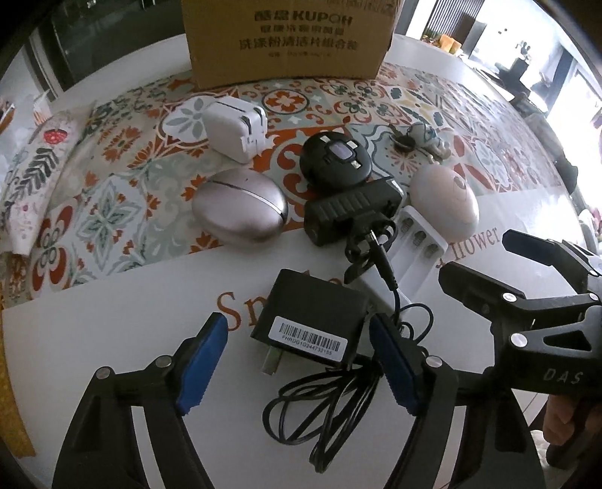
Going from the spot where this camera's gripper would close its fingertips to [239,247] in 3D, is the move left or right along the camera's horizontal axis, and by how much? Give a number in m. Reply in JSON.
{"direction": "left", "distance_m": 0.039}

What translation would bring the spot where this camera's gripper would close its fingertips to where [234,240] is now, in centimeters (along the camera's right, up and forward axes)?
(-3.8, 4.4, 0.6)

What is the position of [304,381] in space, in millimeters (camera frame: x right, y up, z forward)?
(3, -70, 116)

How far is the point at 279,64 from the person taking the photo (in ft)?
0.65

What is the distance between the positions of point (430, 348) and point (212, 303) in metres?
0.16

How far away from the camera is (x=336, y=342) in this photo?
10.6 centimetres

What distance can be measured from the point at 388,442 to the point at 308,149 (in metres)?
0.22

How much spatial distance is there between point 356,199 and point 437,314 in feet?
0.35

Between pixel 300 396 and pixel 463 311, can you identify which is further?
pixel 463 311

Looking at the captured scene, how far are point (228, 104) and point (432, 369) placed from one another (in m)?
0.20

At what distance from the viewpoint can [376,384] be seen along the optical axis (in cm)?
10.8

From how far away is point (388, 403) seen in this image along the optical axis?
0.13m

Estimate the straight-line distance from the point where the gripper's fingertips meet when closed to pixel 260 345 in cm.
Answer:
3.1

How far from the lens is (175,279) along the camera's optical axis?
14.1 cm

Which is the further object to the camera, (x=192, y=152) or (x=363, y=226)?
(x=192, y=152)

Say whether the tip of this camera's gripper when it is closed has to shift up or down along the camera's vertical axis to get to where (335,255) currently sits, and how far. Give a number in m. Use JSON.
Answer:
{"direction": "up", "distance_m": 0.035}

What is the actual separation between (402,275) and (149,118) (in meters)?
0.30

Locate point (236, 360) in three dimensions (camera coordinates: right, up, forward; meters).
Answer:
(-0.038, -0.064, 0.129)

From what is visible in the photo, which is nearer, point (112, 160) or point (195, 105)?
point (112, 160)

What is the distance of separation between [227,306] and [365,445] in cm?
13.8

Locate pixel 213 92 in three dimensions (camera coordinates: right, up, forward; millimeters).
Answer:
(-99, 189, 206)

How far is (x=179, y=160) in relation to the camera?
171mm

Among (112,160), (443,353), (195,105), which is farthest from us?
(195,105)

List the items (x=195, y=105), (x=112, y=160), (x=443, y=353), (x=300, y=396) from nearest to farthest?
1. (x=300, y=396)
2. (x=443, y=353)
3. (x=112, y=160)
4. (x=195, y=105)

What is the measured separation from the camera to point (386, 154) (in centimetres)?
19.4

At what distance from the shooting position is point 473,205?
14.8 cm

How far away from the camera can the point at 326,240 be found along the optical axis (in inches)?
5.78
